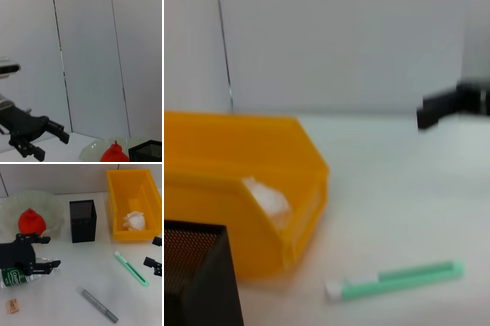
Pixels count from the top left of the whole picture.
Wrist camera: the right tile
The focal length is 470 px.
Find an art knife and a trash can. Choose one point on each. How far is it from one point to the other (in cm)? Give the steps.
Art knife: pixel (394, 280), depth ~ 41.3 cm
Trash can: pixel (198, 179), depth ~ 39.5 cm
Gap in the image plane ~ 19.1 cm
Depth gap = 41.3 - 39.5 = 1.8 cm
Distance = sqrt(gap in the image plane**2 + depth gap**2) = sqrt(19.1**2 + 1.8**2) = 19.2 cm
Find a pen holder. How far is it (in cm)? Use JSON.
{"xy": [168, 275], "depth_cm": 37.5}
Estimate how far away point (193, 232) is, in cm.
35.0
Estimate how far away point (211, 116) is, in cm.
52.0
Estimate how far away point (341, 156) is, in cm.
66.5
